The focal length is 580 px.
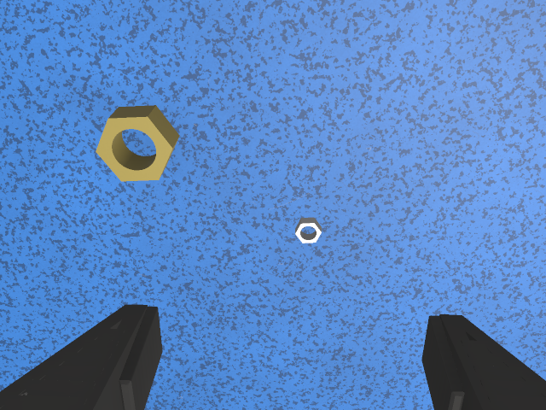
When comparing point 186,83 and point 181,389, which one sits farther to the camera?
point 181,389

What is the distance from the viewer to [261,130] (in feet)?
0.743

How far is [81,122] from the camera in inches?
9.02

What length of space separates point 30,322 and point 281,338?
0.396 feet

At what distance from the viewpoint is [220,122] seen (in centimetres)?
22.6

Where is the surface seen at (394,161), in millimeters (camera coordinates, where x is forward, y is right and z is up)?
(229, 49, 18)

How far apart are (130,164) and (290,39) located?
0.255ft

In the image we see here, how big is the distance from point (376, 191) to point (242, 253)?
64 mm

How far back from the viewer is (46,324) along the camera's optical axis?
27.9 centimetres

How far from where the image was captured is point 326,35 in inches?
8.19

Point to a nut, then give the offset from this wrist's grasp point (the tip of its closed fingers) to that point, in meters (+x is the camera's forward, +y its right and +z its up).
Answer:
(128, 159), offset (0.111, -0.061, 0.044)

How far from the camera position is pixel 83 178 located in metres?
0.241

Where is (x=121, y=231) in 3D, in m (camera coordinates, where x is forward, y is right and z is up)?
(0.252, -0.066, -0.011)

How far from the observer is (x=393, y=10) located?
203 mm

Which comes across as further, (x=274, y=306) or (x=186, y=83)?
(x=274, y=306)

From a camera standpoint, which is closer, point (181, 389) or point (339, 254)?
point (339, 254)

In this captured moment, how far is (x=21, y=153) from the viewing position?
0.777 ft

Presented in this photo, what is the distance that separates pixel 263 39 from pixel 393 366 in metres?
0.168
